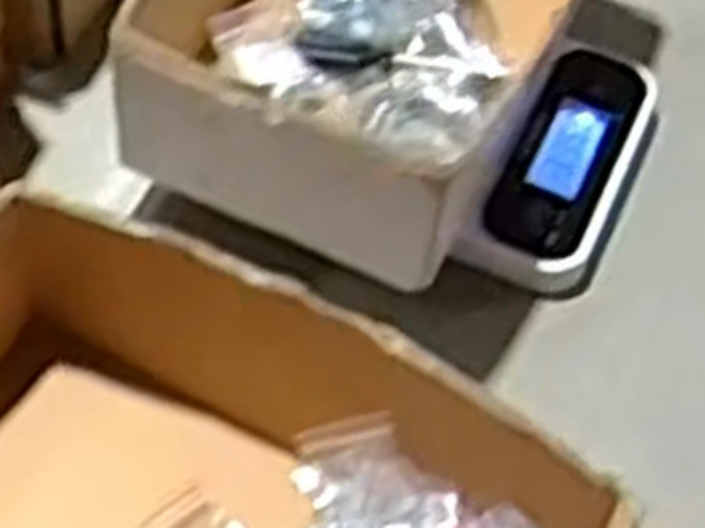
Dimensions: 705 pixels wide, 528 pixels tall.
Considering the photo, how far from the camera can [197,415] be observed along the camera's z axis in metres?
0.699

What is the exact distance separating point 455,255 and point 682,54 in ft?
0.604

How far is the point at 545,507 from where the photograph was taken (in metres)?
0.623

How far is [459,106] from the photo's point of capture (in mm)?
753

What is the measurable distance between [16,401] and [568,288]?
268 millimetres

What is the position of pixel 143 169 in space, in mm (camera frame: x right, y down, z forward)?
(-99, -45, 735)

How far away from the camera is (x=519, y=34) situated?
81.1 cm

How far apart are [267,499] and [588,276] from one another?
0.200 meters

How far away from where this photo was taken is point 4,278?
0.665m

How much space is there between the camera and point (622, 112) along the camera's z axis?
2.651ft

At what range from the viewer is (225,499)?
68.0cm

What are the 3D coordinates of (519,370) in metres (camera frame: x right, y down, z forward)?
(0.079, 0.050, 0.752)

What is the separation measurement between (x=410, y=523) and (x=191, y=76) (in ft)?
0.689

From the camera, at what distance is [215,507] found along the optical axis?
2.201 feet

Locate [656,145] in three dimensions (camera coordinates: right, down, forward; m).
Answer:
(0.157, -0.061, 0.826)

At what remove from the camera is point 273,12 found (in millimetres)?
774

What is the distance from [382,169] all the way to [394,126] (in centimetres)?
8.9

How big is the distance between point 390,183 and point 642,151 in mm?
212
